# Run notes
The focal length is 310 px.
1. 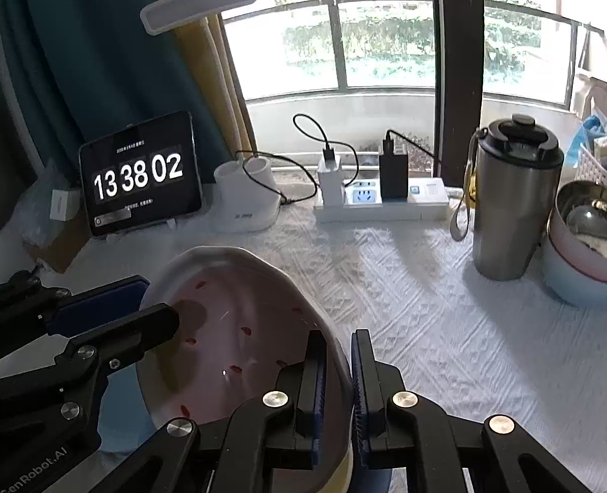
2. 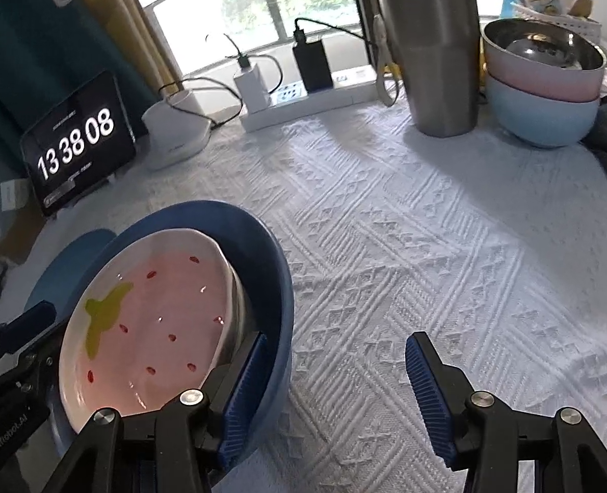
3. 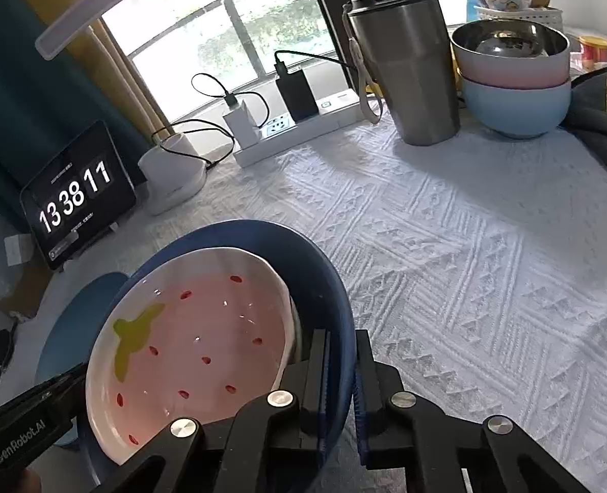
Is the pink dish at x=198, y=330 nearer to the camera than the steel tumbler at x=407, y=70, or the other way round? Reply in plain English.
Comparing the steel tumbler at x=407, y=70 with the pink dish at x=198, y=330, the nearer to the camera is the pink dish.

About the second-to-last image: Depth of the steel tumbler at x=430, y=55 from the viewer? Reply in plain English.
The distance from the camera to the steel tumbler at x=430, y=55 is 0.215 m.

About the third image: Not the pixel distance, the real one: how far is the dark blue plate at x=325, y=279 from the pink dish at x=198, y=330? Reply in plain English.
Straight-line distance, the dark blue plate at x=325, y=279 to the pink dish at x=198, y=330: 0.091 m.

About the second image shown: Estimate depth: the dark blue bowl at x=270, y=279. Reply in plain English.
The dark blue bowl at x=270, y=279 sits 0.141 m from the camera.

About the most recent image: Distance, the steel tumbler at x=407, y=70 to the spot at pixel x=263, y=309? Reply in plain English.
Between the steel tumbler at x=407, y=70 and the spot at pixel x=263, y=309, the distance is 0.240 m.

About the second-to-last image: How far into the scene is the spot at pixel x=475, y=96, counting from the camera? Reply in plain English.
The camera is separated from the spot at pixel x=475, y=96 by 0.240 m.

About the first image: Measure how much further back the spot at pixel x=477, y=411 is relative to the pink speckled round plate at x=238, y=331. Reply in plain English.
The camera's distance to the spot at pixel x=477, y=411 is greater than its distance to the pink speckled round plate at x=238, y=331 by 0.061 m.

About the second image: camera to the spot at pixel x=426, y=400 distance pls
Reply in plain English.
The distance from the camera to the spot at pixel x=426, y=400 comes out to 0.086 m.

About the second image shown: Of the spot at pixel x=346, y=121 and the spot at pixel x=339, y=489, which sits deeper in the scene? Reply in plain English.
Of the spot at pixel x=346, y=121 and the spot at pixel x=339, y=489, the more distant from the viewpoint is the spot at pixel x=346, y=121.

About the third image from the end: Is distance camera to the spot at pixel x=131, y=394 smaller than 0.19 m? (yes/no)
no

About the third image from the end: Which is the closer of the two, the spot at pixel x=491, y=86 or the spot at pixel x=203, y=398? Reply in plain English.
Looking at the spot at pixel x=491, y=86 and the spot at pixel x=203, y=398, the camera sits closer to the spot at pixel x=203, y=398.

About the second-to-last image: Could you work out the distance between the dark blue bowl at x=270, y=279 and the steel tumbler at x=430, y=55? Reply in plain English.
Between the dark blue bowl at x=270, y=279 and the steel tumbler at x=430, y=55, the distance is 0.228 m.

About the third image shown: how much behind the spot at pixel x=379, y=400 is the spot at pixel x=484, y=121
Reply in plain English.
The spot at pixel x=484, y=121 is farther from the camera than the spot at pixel x=379, y=400 by 0.177 m.

